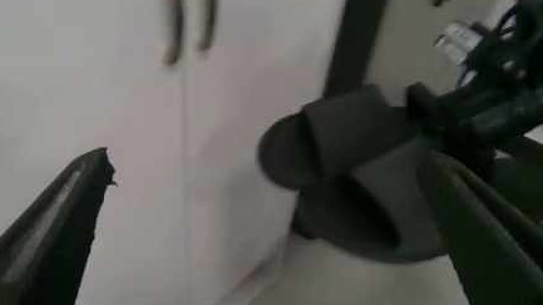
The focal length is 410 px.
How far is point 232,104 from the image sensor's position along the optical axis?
1.132 feet

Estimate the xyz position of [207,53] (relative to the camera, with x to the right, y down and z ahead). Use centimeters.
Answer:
(-4.7, -7.1, 29.4)

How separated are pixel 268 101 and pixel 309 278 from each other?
0.51 metres

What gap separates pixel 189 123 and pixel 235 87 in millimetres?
56

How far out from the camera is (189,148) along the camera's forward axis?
1.047 feet

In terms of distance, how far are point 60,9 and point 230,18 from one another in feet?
0.45

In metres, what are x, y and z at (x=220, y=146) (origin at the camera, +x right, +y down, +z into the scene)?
(-0.046, -0.005, 0.355)

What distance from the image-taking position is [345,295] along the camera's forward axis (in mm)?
789

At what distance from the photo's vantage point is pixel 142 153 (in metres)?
0.28

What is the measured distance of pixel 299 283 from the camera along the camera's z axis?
0.79 meters

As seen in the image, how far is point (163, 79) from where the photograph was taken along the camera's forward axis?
26.5cm

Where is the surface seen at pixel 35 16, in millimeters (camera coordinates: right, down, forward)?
(-107, -61, 178)

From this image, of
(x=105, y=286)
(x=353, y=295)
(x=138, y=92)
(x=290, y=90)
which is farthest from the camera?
(x=353, y=295)

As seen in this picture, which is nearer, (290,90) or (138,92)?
(138,92)

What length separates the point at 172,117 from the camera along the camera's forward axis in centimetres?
28.6

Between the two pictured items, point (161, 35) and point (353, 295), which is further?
point (353, 295)

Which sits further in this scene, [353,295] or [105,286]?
[353,295]

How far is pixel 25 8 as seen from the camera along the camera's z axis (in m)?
0.17

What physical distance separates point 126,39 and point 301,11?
0.668 feet

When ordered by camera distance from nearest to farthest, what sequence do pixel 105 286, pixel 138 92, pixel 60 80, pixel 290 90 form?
pixel 60 80 < pixel 138 92 < pixel 105 286 < pixel 290 90

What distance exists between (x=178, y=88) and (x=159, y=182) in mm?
74

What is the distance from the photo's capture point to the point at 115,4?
8.42 inches

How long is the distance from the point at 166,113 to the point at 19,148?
0.343 ft
